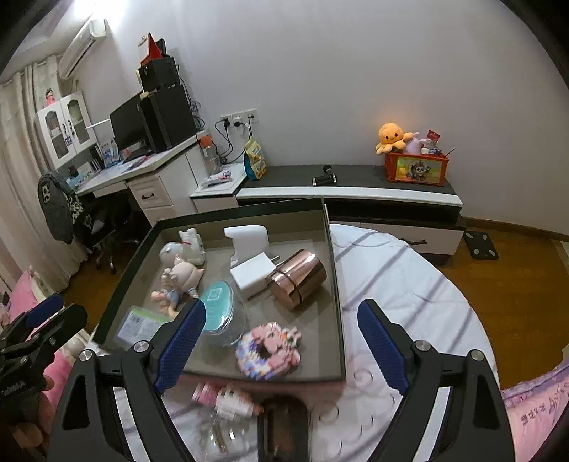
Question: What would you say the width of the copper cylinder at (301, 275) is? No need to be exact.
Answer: 42 mm.

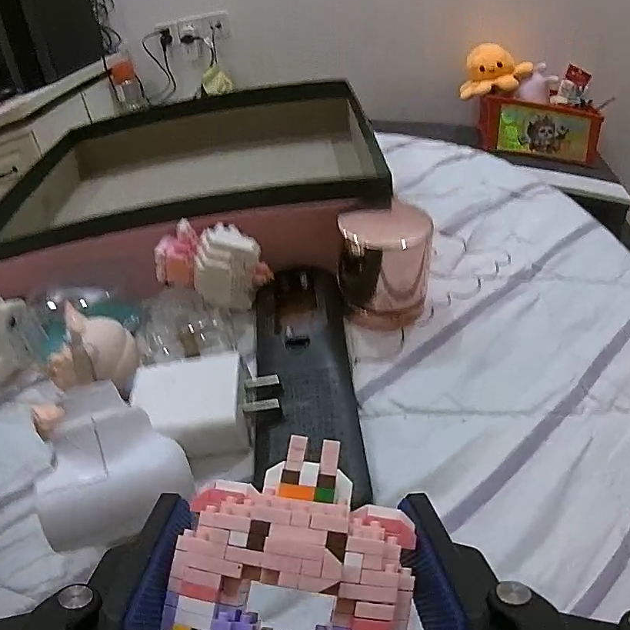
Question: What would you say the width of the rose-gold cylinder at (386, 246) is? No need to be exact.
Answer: 43 mm.

